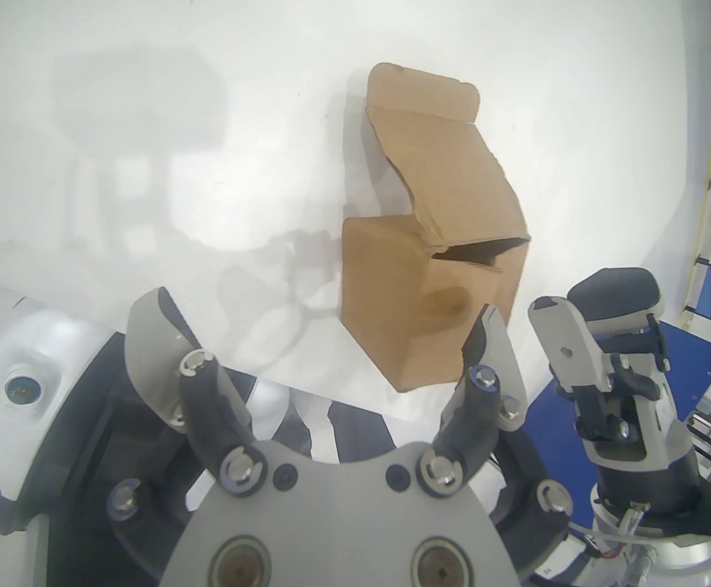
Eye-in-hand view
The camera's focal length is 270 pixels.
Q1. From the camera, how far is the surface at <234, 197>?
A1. 14.6 cm

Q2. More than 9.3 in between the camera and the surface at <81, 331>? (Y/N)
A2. Y

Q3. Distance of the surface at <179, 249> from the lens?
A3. 14.5 cm

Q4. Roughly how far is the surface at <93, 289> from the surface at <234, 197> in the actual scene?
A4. 9.0 cm

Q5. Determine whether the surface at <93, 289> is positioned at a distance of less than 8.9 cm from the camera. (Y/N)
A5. N

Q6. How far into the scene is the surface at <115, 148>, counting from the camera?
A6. 11.6 cm

